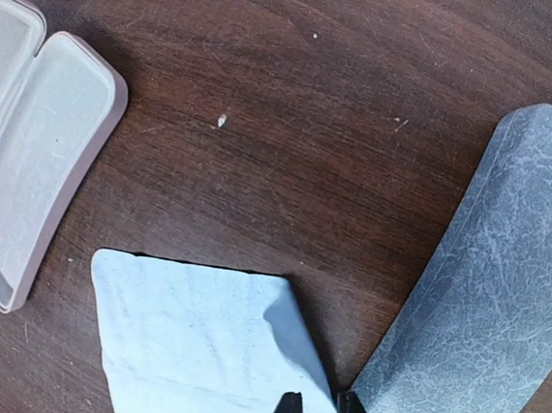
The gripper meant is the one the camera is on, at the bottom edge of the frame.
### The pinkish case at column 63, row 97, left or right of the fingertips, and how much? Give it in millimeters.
left 132 mm

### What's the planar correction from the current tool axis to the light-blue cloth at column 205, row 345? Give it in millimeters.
left 54 mm, down 22 mm

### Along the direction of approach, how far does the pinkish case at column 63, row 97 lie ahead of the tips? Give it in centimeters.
about 8.0 cm

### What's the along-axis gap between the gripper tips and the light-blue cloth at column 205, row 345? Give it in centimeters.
about 4.8 cm

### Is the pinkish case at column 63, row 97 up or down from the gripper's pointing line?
up

